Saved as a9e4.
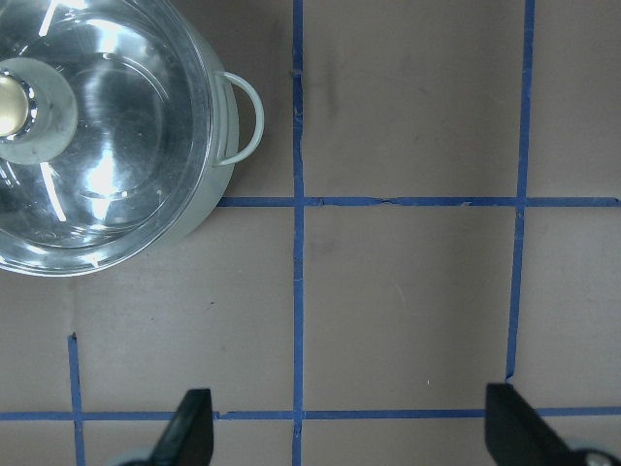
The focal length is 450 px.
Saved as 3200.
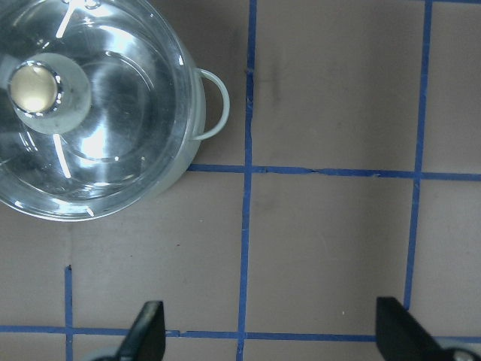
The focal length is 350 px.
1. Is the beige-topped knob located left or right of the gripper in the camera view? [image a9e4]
left
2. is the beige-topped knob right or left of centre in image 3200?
left
